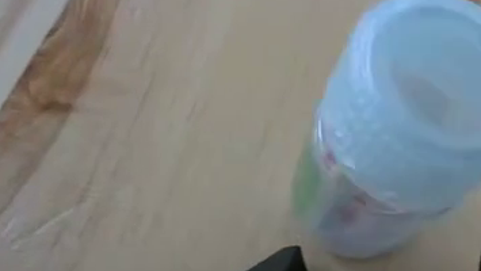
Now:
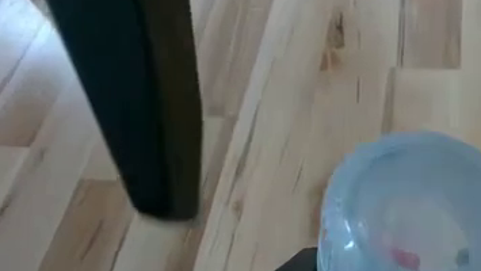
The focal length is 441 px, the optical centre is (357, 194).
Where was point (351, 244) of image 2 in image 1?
moved
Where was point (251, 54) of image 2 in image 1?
out of view
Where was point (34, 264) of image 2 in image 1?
out of view
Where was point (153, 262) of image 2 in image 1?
out of view
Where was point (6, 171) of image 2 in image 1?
out of view
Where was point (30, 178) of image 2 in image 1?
out of view
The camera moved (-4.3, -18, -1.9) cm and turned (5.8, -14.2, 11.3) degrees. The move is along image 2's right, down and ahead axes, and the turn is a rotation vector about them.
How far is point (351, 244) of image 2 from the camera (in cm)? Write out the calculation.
Same point in image 1: it moved, so can't triangulate
Estimated depth ≈ 7.7 cm
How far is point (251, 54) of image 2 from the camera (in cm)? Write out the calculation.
Same point in image 1: out of view, so can't triangulate
Estimated depth ≈ 28.9 cm
